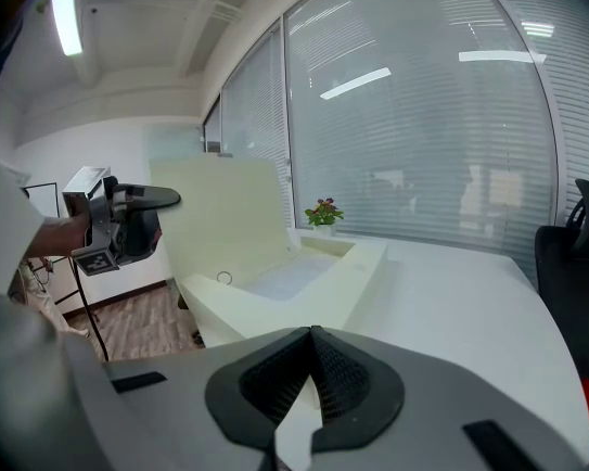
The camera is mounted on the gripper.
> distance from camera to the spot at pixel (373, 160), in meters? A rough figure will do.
It's 0.54 meters away.
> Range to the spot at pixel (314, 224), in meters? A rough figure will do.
0.55 meters or so.
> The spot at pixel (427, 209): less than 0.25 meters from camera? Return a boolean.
false
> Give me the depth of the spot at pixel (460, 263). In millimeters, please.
Estimated at 271 millimeters.
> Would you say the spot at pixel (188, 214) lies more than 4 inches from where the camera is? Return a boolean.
true
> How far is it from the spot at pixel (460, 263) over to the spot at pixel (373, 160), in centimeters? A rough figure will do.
About 45 centimeters apart.
